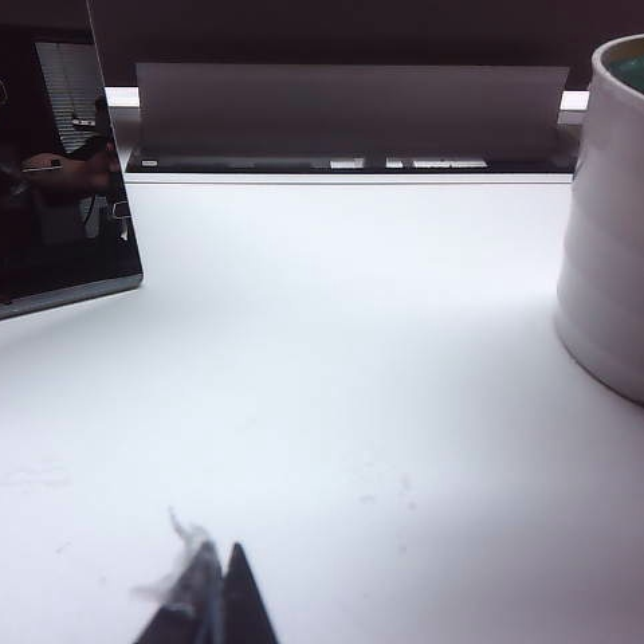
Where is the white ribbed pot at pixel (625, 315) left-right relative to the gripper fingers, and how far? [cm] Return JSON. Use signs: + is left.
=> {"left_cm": -15.8}
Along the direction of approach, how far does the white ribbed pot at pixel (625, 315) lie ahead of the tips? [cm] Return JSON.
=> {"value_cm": 17.0}
